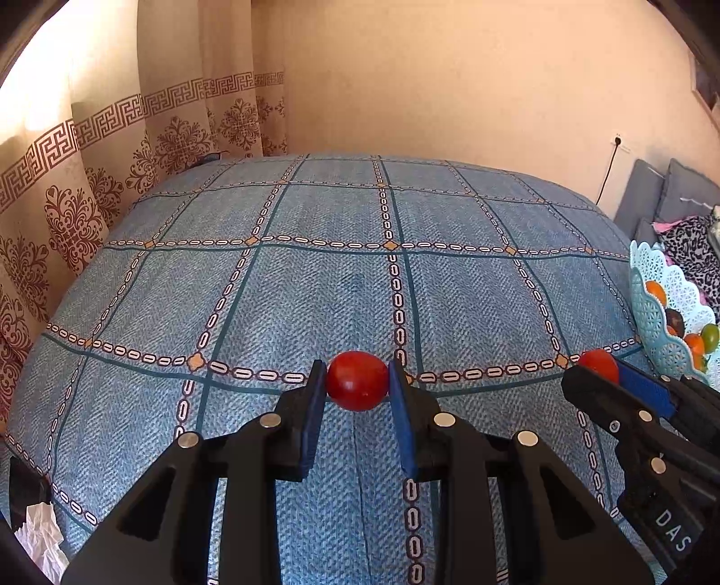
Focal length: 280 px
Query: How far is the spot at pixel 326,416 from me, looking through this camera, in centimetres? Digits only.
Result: 13.9
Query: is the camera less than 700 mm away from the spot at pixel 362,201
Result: Yes
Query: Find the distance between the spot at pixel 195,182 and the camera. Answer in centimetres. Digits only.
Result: 34.6
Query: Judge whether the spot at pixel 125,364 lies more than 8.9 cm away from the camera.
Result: Yes
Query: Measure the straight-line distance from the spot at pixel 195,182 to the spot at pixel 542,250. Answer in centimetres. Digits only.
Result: 47.7
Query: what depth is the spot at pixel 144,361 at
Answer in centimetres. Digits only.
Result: 14.7
